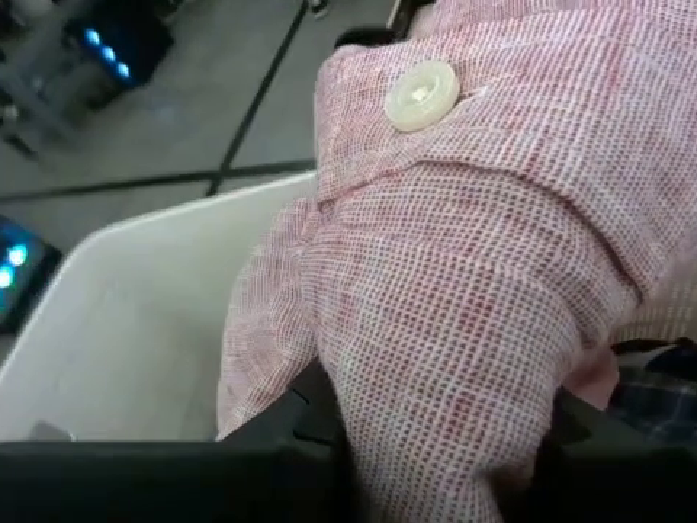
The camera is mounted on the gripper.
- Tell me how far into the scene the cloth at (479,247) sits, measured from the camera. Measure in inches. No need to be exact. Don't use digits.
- Three inches
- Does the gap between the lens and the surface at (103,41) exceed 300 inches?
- No
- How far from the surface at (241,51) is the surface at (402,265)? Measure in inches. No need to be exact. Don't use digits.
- One hundred twenty-three inches
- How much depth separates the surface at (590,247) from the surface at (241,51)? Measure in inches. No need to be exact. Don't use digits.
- One hundred nine inches
